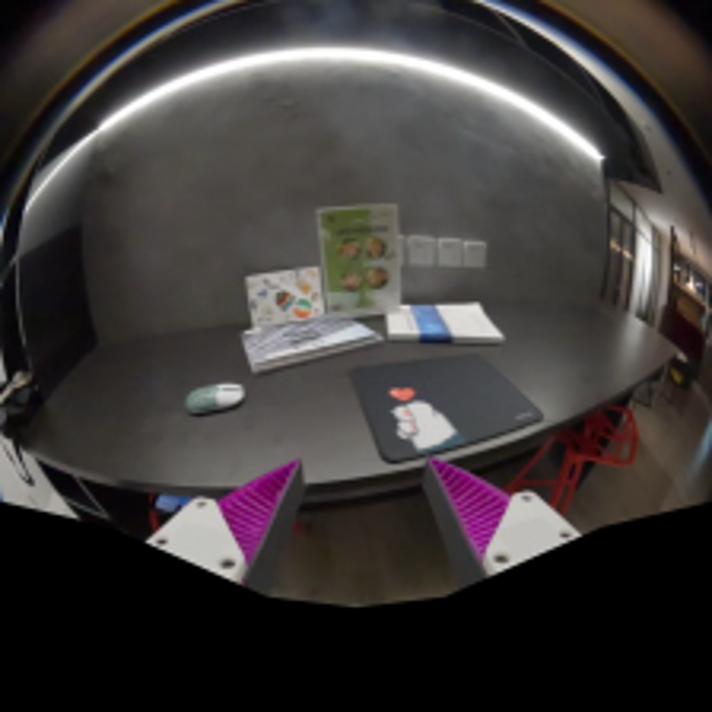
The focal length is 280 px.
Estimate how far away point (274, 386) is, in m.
0.49
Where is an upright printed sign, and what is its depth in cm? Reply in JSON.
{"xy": [360, 252], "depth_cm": 71.0}
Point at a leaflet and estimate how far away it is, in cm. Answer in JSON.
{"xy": [287, 303], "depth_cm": 76.2}
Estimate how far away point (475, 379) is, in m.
0.50
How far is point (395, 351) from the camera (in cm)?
61.9
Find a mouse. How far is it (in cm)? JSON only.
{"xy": [214, 398], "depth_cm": 41.4}
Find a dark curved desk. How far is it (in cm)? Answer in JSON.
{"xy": [192, 446], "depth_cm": 33.9}
